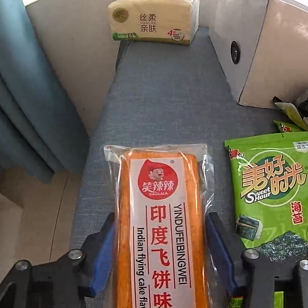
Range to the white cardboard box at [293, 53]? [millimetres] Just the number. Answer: 125
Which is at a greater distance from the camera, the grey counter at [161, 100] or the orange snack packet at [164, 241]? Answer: grey counter
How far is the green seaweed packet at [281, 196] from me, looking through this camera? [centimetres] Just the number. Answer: 10.7
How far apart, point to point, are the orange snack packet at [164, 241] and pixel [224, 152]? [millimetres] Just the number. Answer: 75
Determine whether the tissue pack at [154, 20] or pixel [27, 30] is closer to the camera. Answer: tissue pack at [154, 20]
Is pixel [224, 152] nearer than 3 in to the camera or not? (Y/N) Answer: N.
